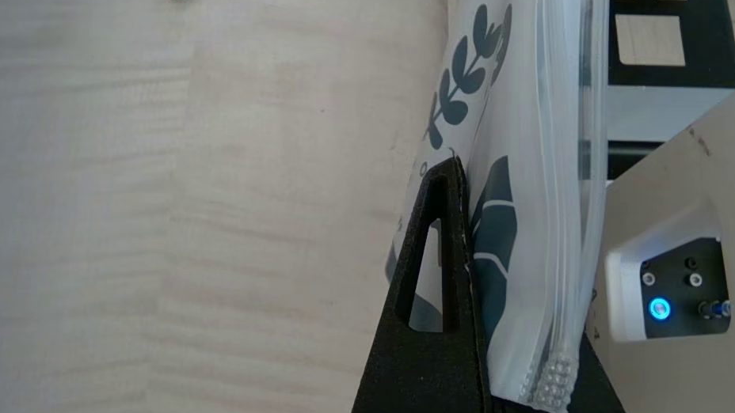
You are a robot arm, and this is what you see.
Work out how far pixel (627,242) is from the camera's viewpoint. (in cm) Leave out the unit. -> 32.2
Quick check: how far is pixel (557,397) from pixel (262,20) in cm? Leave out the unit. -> 25.0
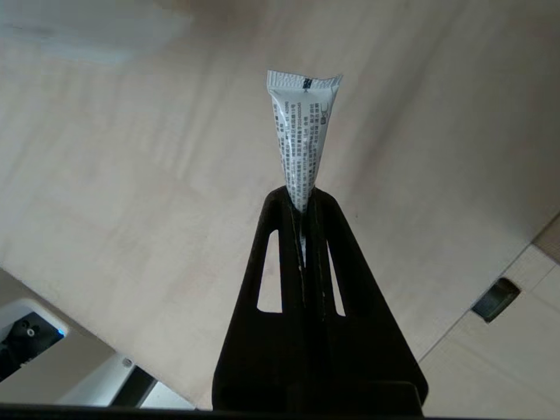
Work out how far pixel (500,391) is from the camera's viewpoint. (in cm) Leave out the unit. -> 96.5
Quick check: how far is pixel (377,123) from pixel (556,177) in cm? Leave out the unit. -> 7.3
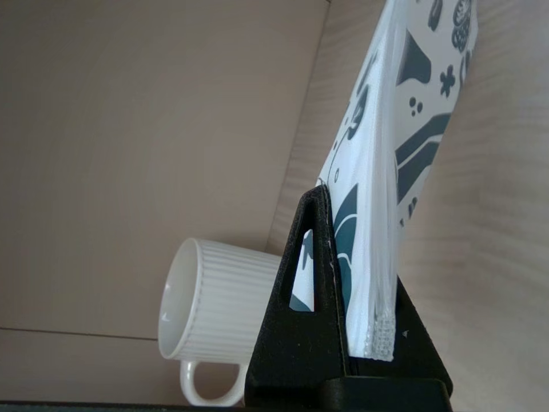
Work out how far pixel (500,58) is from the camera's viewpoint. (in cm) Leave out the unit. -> 20.7
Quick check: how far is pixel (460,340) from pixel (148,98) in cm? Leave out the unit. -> 31.3
